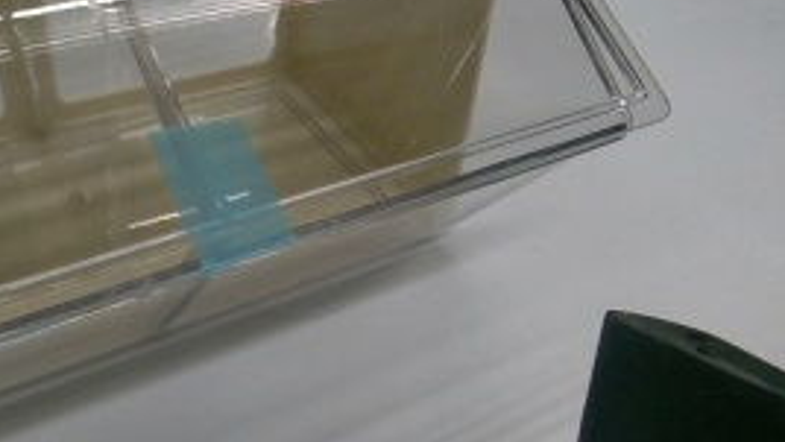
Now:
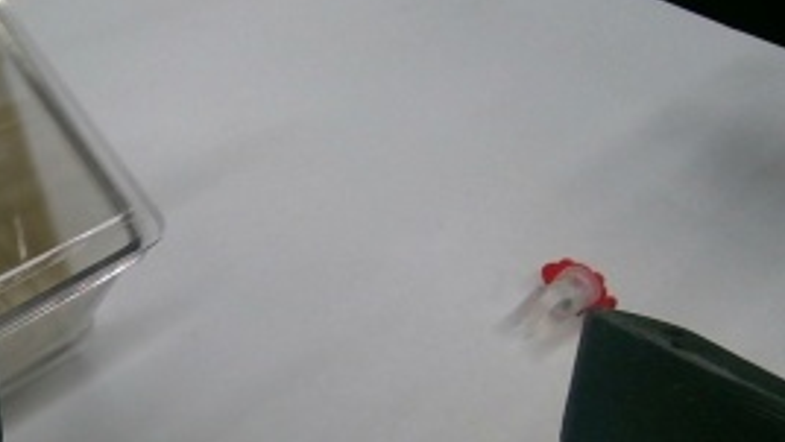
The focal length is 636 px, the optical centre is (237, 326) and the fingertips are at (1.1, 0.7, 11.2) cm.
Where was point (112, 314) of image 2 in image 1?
[490, 214]
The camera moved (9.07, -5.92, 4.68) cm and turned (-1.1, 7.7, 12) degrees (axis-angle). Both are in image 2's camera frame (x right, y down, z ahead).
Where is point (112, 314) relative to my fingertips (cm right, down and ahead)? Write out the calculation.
Same point in image 1: (490, 214)
Lens distortion: small
Without the rotation = (490, 214) rotated by (1.1, -7.7, -12) degrees = (368, 166)
Disparity in x = 368 - 112 = 256 px
Pixels from centre = 368 - 237 = 131 px
Depth = (focal length * move right - pixels from centre * move ahead) / disparity = (636 * 9.07 - 131 * 4.68) / 256 = (5768.52 - 613.08) / 256 = 5155.44 / 256 = 20.1 cm
Right of the camera = (x - centre x) * depth / focal length = (112 - 237) * 20.1 / 636 = -4.0 cm
Down from the camera = (y - centre y) * depth / focal length = (314 - 326) * 20.1 / 636 = -0.4 cm
Offset = (right, down, depth) - fingertips = (-4.0, -0.4, 20.1) - (1.1, 0.7, 11.2) = (-5.1, -1.1, 8.9) cm
Is that point where the fingertips would close? no
